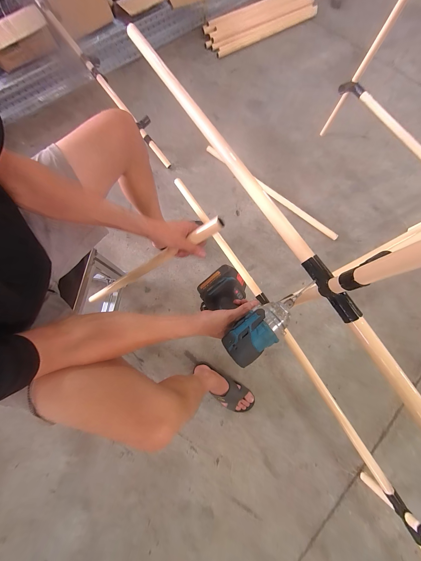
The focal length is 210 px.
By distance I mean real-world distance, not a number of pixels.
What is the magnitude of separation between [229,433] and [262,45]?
6.781 feet

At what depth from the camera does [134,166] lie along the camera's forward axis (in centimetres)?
56.6

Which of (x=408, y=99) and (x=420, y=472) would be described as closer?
(x=420, y=472)

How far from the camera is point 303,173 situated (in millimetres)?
1062

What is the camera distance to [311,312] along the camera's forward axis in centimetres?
84.7

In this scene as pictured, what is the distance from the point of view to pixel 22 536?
0.655 m

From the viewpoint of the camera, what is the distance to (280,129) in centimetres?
114.4

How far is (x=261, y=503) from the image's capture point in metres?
0.675

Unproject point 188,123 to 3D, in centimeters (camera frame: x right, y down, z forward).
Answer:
(-11.5, -80.4, 106.2)

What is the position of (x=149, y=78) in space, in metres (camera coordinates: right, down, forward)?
(-0.327, -1.073, 1.100)

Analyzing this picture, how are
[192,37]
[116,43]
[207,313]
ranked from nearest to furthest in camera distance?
[207,313], [116,43], [192,37]

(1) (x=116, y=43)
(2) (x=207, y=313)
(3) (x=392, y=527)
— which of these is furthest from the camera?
(1) (x=116, y=43)

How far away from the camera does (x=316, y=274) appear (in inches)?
14.93

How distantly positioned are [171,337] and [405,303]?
3.336 feet

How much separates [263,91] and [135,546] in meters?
2.138

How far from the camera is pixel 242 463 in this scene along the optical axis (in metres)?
0.704

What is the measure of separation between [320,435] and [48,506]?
3.113 feet

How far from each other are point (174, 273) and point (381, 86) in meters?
1.516

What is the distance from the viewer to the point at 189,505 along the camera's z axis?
67.1 cm

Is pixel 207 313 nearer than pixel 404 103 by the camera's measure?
Yes

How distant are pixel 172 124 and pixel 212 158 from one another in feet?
1.030

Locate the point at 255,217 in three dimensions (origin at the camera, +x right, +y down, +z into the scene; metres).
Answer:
(0.209, -0.290, 0.962)

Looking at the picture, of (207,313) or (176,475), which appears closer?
(207,313)
